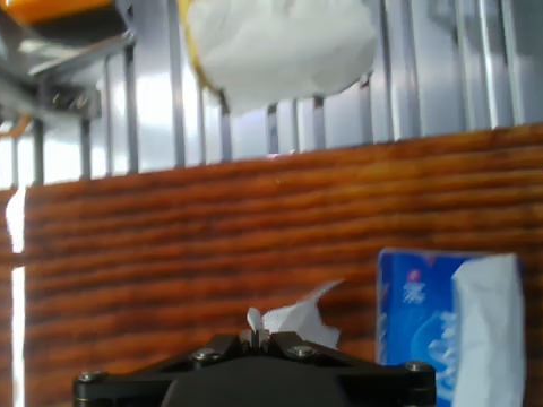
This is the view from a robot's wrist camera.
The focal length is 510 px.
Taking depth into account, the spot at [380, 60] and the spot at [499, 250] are 18.5 cm apart.
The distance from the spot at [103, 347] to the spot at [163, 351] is 4.9 cm.
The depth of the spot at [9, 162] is 43.1 cm.
